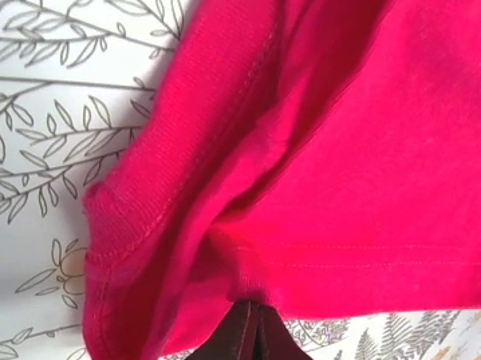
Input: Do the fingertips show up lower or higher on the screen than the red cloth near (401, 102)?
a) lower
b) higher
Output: a
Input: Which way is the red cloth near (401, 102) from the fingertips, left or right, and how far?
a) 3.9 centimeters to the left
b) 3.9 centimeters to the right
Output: b
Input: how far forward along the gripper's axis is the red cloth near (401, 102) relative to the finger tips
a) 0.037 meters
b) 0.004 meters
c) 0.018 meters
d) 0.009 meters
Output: a
